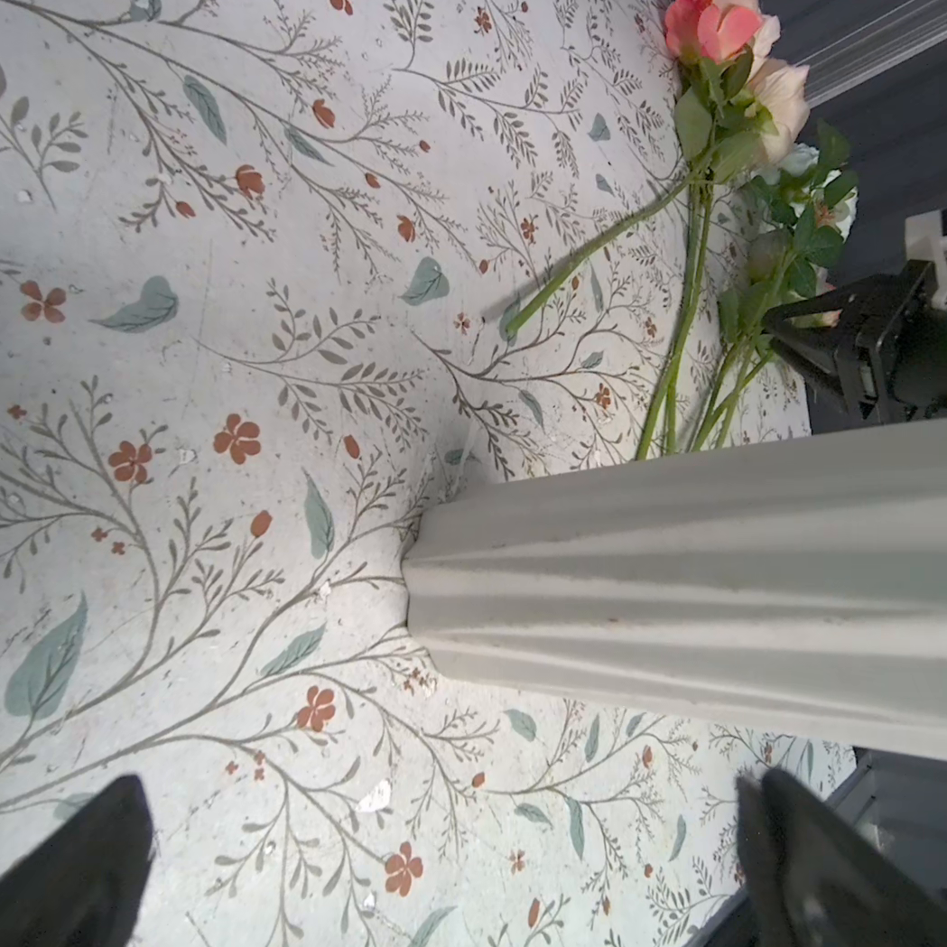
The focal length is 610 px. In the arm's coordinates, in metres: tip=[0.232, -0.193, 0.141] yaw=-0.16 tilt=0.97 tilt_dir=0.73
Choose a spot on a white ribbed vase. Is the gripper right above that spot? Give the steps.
White ribbed vase: at (801, 592)
Spot straight below the gripper: (154, 716)
Gap right in the picture ≈ 0.093 m
Gap up in the picture ≈ 0.032 m
Picture right, in the arm's axes = (cos(yaw), sin(yaw)) = (cos(-0.16), sin(-0.16)) = (0.987, -0.159)
Picture up, in the arm's axes = (-sin(yaw), cos(yaw)) = (0.159, 0.987)
Move = gap right × picture right + gap up × picture up = 0.093 × (0.987, -0.159) + 0.032 × (0.159, 0.987) = (0.097, 0.017) m
New position = tip + move = (0.232, -0.193) + (0.097, 0.017) = (0.329, -0.176) m
Length of the move = √(0.097² + 0.017²) = 0.098 m
Lined up (within 0.02 m)? 0.098 ≥ 0.02, so no
